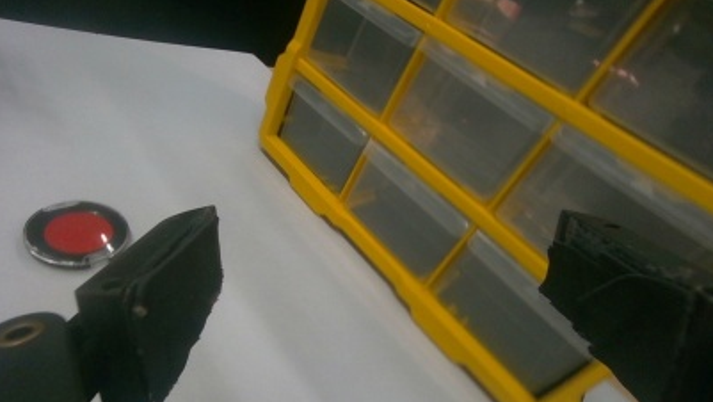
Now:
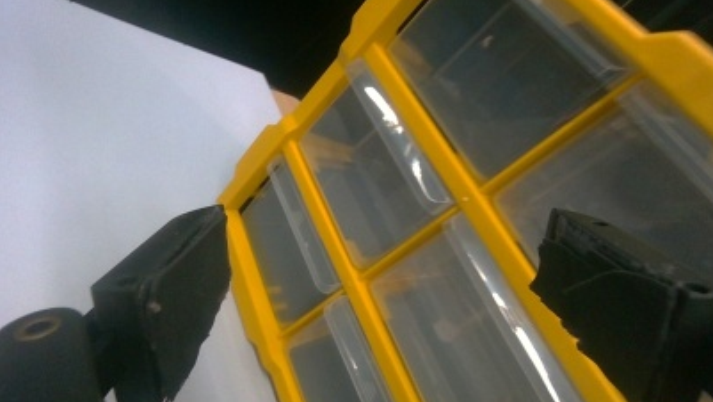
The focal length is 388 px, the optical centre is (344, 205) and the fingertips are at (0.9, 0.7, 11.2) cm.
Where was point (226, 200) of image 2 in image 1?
[265, 129]
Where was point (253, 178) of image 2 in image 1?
[281, 99]
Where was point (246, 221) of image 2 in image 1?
[286, 141]
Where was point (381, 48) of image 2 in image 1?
out of view
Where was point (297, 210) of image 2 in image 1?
[321, 103]
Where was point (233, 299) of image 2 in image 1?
[294, 192]
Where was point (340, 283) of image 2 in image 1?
[366, 131]
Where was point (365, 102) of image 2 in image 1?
out of view
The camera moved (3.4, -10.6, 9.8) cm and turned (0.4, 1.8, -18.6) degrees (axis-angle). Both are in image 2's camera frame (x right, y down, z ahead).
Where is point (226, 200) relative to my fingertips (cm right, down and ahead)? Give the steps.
Match in image 1: (265, 129)
Lens distortion: small
Without the rotation = (265, 129) rotated by (-0.4, -1.8, 18.6) degrees = (281, 108)
Disparity in y = 108 - 200 = -92 px
Pixels from centre = 108 - 205 = -97 px
Depth = (focal length × move down - pixels from centre × move ahead) / disparity = (388 × (-10.6) - (-97) × 9.8) / (-92) = (-4112.8 - (-950.6)) / (-92) = -3162.2 / (-92) = 34.4 cm
Right of the camera = (x - centre x) × depth / focal length = (226 - 344) × 34.4 / 388 = -10.5 cm
Down from the camera = (y - centre y) × depth / focal length = (200 - 205) × 34.4 / 388 = -0.4 cm
From the fingertips = (right, down, depth) - fingertips = (-10.5, -0.4, 34.4) - (0.9, 0.7, 11.2) = (-11.4, -1.1, 23.2) cm
Between the fingers? no
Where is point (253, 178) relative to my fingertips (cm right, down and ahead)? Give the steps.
Match in image 1: (281, 99)
Lens distortion: small
Without the rotation = (281, 99) rotated by (-0.4, -1.8, 18.6) degrees = (306, 85)
Disparity in y = 85 - 178 = -93 px
Pixels from centre = 85 - 205 = -120 px
Depth = (focal length × move down - pixels from centre × move ahead) / disparity = (388 × (-10.6) - (-120) × 9.8) / (-93) = (-4112.8 - (-1176)) / (-93) = -2936.8 / (-93) = 31.6 cm
Right of the camera = (x - centre x) × depth / focal length = (253 - 344) × 31.6 / 388 = -7.4 cm
Down from the camera = (y - centre y) × depth / focal length = (178 - 205) × 31.6 / 388 = -2.2 cm
From the fingertips = (right, down, depth) - fingertips = (-7.4, -2.2, 31.6) - (0.9, 0.7, 11.2) = (-8.3, -2.9, 20.4) cm
Between the fingers? no
